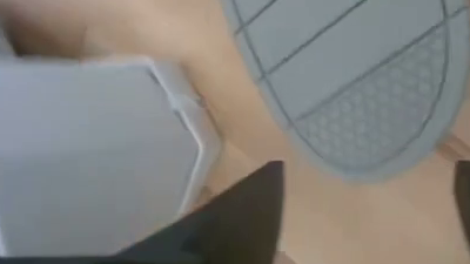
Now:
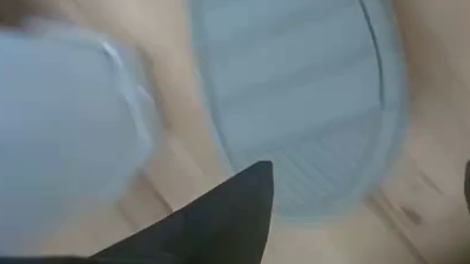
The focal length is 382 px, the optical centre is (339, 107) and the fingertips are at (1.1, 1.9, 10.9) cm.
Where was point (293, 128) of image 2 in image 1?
[349, 74]
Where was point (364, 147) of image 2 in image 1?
[433, 76]
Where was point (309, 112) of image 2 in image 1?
[363, 50]
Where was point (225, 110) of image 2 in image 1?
[274, 77]
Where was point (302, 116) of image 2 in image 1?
[356, 58]
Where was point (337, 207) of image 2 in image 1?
[407, 161]
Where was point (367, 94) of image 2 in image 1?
[425, 12]
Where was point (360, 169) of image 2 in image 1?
[429, 108]
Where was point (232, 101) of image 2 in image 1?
[279, 65]
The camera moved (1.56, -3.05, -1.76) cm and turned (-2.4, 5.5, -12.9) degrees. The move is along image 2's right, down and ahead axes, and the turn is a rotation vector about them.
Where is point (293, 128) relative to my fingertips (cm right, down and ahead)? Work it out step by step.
Same point in image 1: (349, 74)
Lens distortion: small
Without the rotation = (349, 74) rotated by (2.4, -5.5, 12.9) degrees = (322, 57)
Parallax in y = 57 − 128 = -71 px
Pixels from centre = 57 − 107 = -50 px
Depth = (focal length × move down − pixels from centre × move ahead) / parallax = (382 × (-3.05) − (-50) × (-1.76)) / (-71) = (-1165.1 − 88) / (-71) = -1253.1 / (-71) = 17.6 cm
Right of the camera = (x − centre x) × depth / focal length = (293 − 339) × 17.6 / 382 = -2.1 cm
Down from the camera = (y − centre y) × depth / focal length = (128 − 107) × 17.6 / 382 = 1.0 cm
From the fingertips = (right, down, depth) − fingertips = (-2.1, 1.0, 17.6) − (1.1, 1.9, 10.9) = (-3.2, -0.9, 6.7) cm
Between the fingers? no
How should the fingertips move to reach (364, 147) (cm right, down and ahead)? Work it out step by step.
Same point in image 1: (433, 76)
Lens distortion: small
Without the rotation = (433, 76) rotated by (2.4, -5.5, 12.9) degrees = (402, 78)
Parallax in y = 78 − 147 = -69 px
Pixels from centre = 78 − 107 = -29 px
Depth = (focal length × move down − pixels from centre × move ahead) / parallax = (382 × (-3.05) − (-29) × (-1.76)) / (-69) = (-1165.1 − 51.04) / (-69) = -1216.14 / (-69) = 17.6 cm
Right of the camera = (x − centre x) × depth / focal length = (364 − 339) × 17.6 / 382 = 1.2 cm
Down from the camera = (y − centre y) × depth / focal length = (147 − 107) × 17.6 / 382 = 1.8 cm
From the fingertips = (right, down, depth) − fingertips = (1.2, 1.8, 17.6) − (1.1, 1.9, 10.9) = (0.1, -0.1, 6.7) cm
Between the fingers? no
